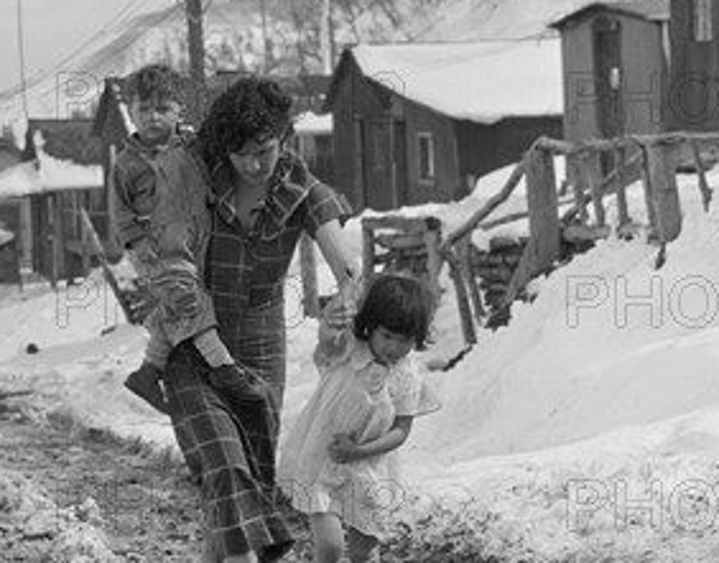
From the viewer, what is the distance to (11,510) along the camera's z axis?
1126cm

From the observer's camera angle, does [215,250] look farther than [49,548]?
No

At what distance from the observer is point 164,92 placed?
682 centimetres

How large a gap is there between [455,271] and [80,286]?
2682 centimetres

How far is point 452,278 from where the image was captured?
54.6ft

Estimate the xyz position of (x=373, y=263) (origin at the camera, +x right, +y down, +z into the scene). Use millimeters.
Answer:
(132, -169, 18588)

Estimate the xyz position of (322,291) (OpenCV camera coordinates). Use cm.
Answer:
(-52, 14, 2747)

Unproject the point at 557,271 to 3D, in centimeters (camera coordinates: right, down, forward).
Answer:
(145, -8, 1447)

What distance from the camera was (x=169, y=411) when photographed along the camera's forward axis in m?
7.00

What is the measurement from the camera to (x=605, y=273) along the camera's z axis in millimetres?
13889

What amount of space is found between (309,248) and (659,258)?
1024 cm

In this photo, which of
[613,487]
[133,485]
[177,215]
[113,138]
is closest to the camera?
[177,215]

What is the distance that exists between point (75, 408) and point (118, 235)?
12200mm

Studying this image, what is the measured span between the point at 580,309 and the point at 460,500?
4.20 meters

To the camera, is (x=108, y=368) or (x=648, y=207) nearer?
(x=648, y=207)

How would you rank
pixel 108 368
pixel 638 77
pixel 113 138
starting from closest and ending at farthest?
pixel 108 368
pixel 638 77
pixel 113 138

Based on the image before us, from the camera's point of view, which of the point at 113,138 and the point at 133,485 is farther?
the point at 113,138

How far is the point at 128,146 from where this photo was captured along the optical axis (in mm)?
6936

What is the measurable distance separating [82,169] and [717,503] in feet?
160

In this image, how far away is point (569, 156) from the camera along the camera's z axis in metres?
15.0

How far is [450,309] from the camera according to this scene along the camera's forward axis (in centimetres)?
1786

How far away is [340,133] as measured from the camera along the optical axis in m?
45.8

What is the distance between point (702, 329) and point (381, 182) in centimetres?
3211
